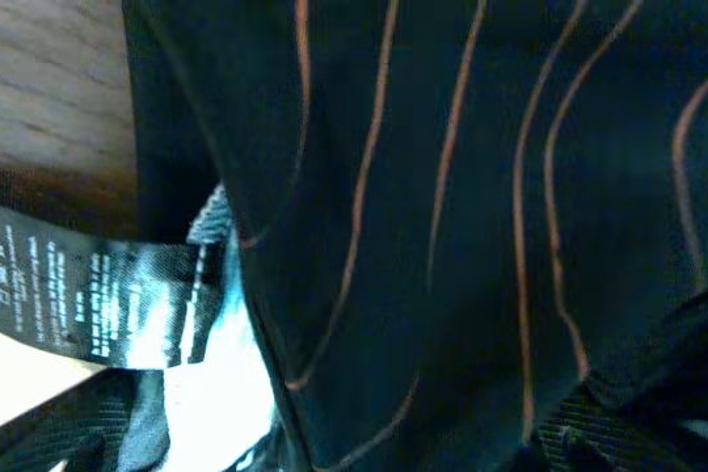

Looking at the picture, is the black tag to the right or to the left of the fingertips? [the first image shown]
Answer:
Left.
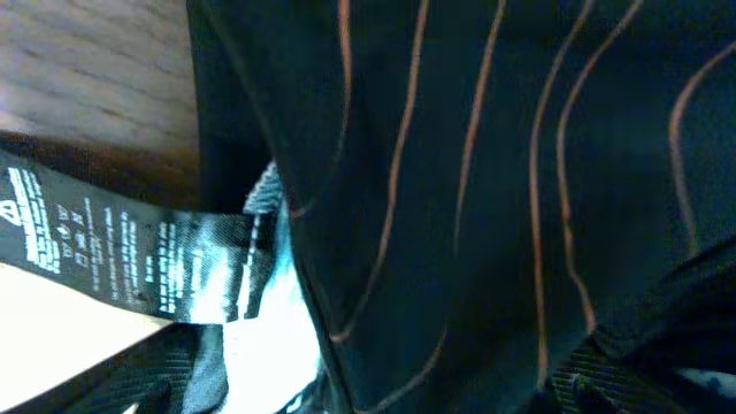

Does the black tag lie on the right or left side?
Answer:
Left.
